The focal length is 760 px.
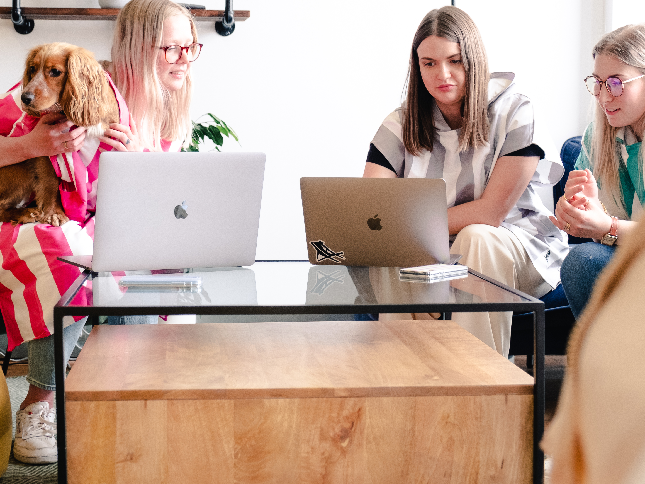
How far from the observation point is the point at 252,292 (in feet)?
4.58

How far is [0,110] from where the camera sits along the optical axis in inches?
79.9

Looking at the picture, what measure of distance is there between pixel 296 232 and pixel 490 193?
1.35 metres

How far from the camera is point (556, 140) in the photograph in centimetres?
357

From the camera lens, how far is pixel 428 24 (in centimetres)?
231

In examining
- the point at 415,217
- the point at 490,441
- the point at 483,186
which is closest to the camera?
the point at 490,441

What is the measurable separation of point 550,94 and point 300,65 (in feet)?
3.82

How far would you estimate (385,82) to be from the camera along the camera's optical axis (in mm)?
3387

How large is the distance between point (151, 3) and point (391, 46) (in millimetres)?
1428

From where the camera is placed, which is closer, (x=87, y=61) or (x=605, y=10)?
(x=87, y=61)

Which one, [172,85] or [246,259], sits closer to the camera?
[246,259]

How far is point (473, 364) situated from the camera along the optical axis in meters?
1.38

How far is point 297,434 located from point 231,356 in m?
0.26

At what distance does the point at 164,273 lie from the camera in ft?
5.33

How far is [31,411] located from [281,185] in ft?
5.84

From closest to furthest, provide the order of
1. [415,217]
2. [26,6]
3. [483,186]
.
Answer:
[415,217], [483,186], [26,6]

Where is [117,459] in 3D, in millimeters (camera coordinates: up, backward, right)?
(-336, -1178, -319)

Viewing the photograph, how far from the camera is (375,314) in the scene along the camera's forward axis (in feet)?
5.62

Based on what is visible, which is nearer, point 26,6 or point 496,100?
point 496,100

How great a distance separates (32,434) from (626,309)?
1782mm

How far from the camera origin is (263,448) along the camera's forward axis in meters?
1.19

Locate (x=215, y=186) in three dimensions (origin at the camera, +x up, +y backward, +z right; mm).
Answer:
(116, -1570, -223)

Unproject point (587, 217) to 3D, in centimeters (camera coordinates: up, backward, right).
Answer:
(6, -187, 65)
